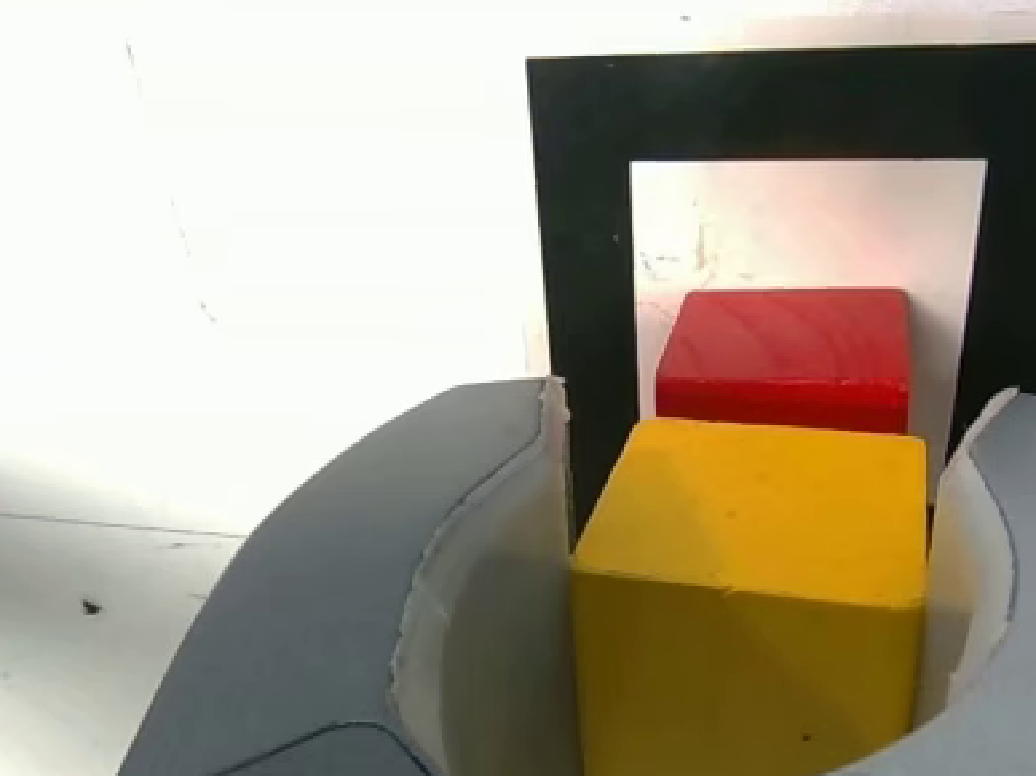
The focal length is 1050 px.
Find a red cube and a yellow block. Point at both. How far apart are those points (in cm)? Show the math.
Red cube: at (774, 357), depth ≈ 16.9 cm
Yellow block: at (812, 536), depth ≈ 11.8 cm
Difference in the image plane ≈ 2.7 cm
Depth difference = 16.9 - 11.8 = 5.1 cm
Straight-line distance = √(difference in the image plane² + depth difference²) = √(2.7² + 5.1²) = 5.8 cm
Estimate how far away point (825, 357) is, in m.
0.168
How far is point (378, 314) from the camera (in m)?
0.218
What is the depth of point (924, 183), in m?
0.179
